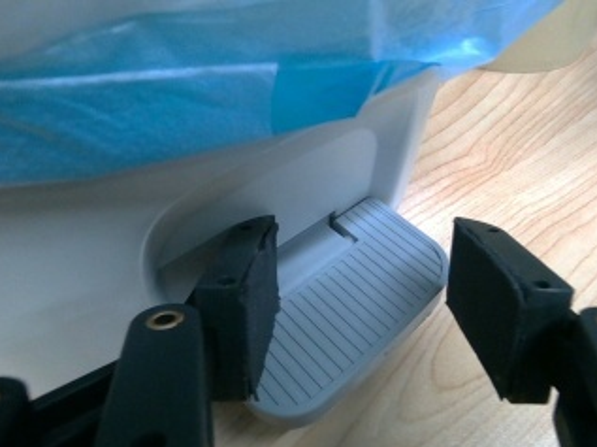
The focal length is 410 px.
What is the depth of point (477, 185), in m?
0.182
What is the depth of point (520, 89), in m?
0.237
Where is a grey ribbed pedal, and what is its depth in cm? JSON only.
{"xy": [360, 304], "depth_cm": 9.5}
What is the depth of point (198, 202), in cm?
8.3
